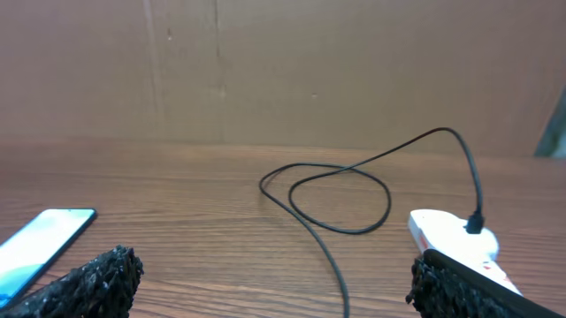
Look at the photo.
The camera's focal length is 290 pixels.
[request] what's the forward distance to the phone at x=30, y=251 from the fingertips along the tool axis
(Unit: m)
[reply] About 0.183 meters, forward only.
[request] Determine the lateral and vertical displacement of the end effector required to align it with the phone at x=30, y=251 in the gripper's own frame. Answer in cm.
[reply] Move the gripper 29.4 centimeters to the left and 16.6 centimeters down.
